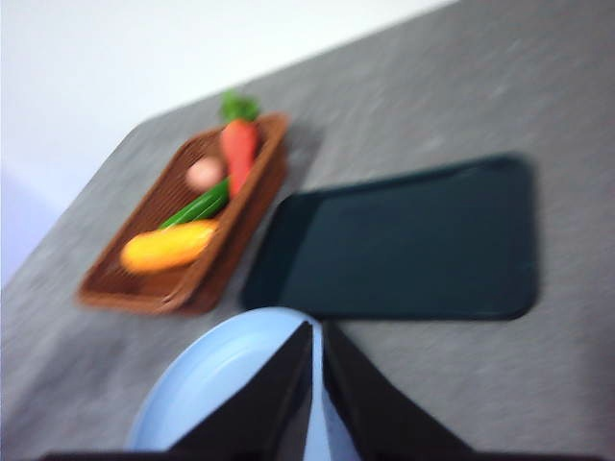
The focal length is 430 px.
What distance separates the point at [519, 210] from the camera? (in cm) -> 33.8 cm
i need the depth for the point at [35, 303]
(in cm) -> 67.6 cm
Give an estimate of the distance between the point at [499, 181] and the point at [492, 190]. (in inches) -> 0.4 in
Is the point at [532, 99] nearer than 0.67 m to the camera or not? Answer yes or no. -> yes
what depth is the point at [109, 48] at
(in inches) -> 36.2 in
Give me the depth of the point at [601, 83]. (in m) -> 0.393 m
